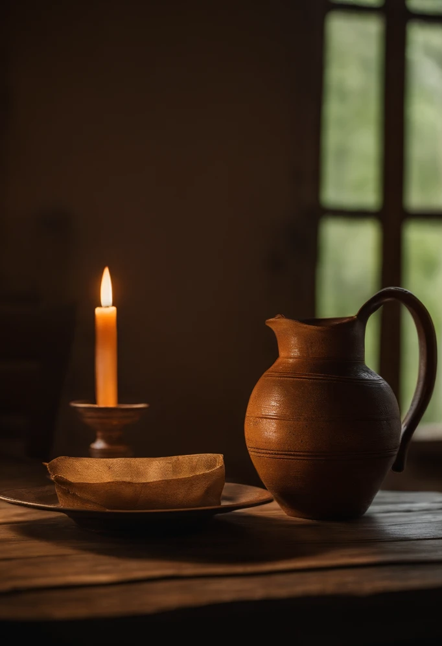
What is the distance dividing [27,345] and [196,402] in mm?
635

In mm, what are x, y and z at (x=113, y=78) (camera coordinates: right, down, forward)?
(-310, -707, 2248)

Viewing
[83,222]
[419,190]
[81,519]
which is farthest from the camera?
[419,190]

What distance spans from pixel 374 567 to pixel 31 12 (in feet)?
6.47

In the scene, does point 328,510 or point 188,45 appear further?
point 188,45

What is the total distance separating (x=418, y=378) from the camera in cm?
91

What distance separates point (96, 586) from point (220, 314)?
1774 millimetres

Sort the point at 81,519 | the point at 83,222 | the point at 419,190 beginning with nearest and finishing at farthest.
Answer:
the point at 81,519 → the point at 83,222 → the point at 419,190

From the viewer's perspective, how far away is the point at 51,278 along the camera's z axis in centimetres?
218

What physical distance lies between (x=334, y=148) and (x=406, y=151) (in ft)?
0.77

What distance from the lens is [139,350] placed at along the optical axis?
7.45 feet

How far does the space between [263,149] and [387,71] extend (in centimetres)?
55

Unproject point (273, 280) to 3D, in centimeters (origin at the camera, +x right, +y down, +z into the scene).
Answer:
(16, -13, 237)

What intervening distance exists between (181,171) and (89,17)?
1.65 feet

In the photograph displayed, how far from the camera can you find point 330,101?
256 centimetres

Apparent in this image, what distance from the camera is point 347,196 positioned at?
256 centimetres

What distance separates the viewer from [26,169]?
2167mm

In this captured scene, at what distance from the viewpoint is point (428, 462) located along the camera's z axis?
2541 mm

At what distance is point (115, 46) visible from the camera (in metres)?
2.25

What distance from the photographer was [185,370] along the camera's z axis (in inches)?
91.0

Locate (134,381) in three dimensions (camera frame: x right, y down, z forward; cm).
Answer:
(-25, 17, 228)

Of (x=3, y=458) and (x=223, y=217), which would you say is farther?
(x=223, y=217)

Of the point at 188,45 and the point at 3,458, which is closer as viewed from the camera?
the point at 3,458
